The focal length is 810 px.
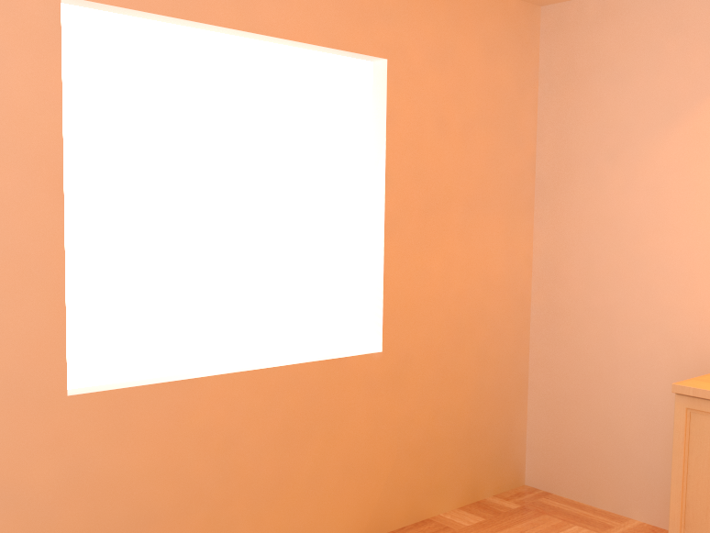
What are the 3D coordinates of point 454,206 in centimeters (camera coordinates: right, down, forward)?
(51, -30, 411)

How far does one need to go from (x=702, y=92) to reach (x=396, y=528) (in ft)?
8.40

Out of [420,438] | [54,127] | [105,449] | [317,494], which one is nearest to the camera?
[54,127]

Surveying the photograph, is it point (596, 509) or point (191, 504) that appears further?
point (596, 509)

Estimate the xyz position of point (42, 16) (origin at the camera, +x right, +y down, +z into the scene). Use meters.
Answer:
(-1.03, -0.82, 2.75)

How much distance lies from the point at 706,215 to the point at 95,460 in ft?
9.43

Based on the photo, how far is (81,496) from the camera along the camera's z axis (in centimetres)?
293

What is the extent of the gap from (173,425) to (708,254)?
254cm

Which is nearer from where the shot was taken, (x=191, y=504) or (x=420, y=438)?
(x=191, y=504)

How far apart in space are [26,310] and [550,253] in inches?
109

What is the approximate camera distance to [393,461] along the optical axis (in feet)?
12.9

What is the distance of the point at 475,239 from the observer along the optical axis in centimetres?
423

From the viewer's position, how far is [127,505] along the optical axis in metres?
3.05

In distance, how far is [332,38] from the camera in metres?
3.54

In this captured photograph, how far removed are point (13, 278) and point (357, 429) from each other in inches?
66.6

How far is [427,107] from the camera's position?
393 cm

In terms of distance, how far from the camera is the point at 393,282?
3860 millimetres

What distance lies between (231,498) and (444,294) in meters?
1.46

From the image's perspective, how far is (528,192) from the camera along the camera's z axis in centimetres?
450

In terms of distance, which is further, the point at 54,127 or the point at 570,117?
the point at 570,117

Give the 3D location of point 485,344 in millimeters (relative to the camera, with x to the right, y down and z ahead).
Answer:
(703, 419, 4333)

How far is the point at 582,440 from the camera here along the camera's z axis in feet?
14.2

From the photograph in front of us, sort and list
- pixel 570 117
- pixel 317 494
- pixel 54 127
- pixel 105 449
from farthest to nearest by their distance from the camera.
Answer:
pixel 570 117
pixel 317 494
pixel 105 449
pixel 54 127
